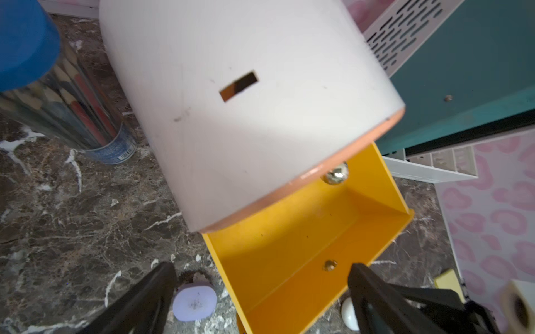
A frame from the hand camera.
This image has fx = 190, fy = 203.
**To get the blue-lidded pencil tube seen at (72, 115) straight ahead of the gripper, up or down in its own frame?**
up

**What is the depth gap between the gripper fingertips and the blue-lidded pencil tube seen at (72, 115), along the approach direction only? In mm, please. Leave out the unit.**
95

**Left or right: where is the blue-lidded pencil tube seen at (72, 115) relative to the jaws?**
left

